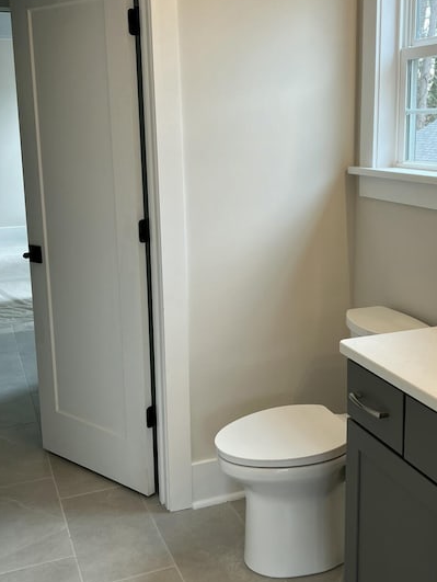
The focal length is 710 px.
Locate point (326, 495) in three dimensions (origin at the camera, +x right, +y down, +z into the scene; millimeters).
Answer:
(359, 675, 2365)

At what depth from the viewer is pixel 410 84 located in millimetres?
2567

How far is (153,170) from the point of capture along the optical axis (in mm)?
2563

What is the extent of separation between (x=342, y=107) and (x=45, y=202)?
4.22 ft

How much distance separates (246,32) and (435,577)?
1896 millimetres

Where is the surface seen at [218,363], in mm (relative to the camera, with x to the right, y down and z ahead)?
(2, 280, 2803)

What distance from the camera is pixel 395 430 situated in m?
1.67

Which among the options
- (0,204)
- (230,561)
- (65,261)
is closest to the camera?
(230,561)

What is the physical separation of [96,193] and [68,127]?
0.29 metres

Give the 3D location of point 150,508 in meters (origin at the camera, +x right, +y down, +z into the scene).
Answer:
(-0.26, 0.85, 2.87)

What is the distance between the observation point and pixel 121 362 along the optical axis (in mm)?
2898

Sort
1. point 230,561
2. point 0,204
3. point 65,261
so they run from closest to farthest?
point 230,561 → point 65,261 → point 0,204

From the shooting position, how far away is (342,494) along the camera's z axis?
7.92 ft

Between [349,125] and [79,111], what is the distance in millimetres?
1059

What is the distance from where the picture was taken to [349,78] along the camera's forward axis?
2.74 metres

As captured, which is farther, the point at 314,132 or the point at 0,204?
the point at 0,204

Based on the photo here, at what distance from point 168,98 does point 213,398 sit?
3.80 ft

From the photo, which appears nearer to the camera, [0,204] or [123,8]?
[123,8]

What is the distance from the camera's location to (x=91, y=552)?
8.53 ft

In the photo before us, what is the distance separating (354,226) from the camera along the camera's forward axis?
288 centimetres

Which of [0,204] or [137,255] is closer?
[137,255]

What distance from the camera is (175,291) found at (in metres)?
2.66

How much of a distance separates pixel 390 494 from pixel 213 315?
3.89 feet
